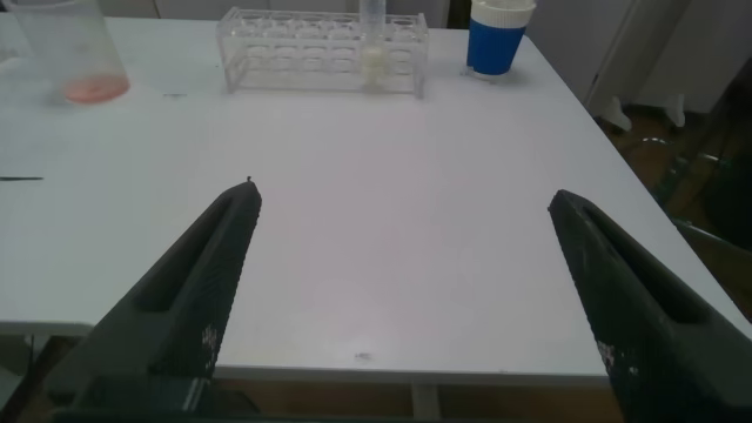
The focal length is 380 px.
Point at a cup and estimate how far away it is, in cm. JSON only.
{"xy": [499, 17], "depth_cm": 44.9}
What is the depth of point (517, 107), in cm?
45.7
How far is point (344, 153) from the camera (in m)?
0.381
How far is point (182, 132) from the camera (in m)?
0.400
